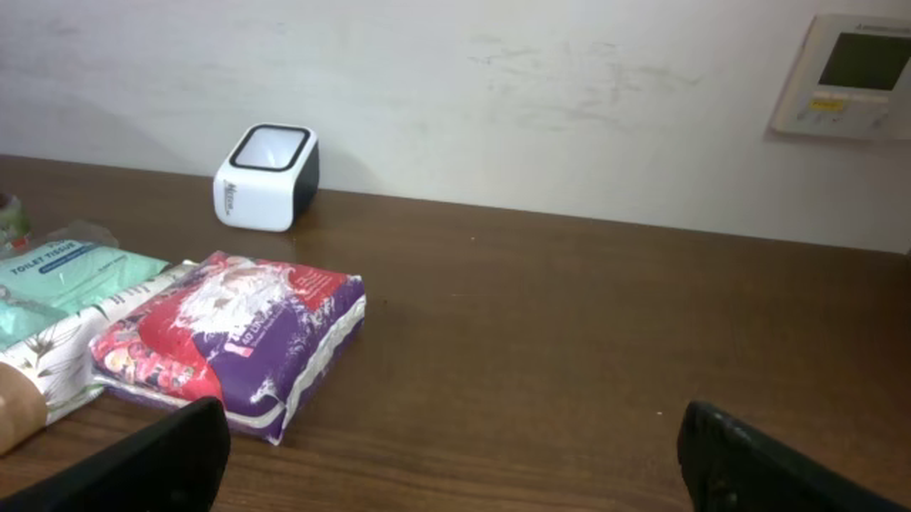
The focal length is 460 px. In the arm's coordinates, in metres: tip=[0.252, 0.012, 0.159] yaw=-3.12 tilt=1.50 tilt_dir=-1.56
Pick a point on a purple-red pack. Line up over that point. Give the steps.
Purple-red pack: pixel (238, 336)
Going straight down, the gripper lands: below the image
Offset right in the image ≈ -0.121 m
Offset up in the image ≈ 0.151 m
Image right, in the arm's axes = (cos(yaw), sin(yaw)) = (cos(-3.12), sin(-3.12)) = (-1.000, -0.022)
Image up, in the arm's axes = (-sin(yaw), cos(yaw)) = (0.022, -1.000)
Move = offset right × image right + offset up × image up = -0.121 × (-1.000, -0.022) + 0.151 × (0.022, -1.000) = (0.124, -0.148) m
Goal = tip + move = (0.252, 0.012) + (0.124, -0.148) = (0.376, -0.136) m
Distance to move = √(0.124² + (-0.148)²) = 0.193 m
Lined up before the move (within 0.02 m)? 0.193 ≥ 0.02, so no
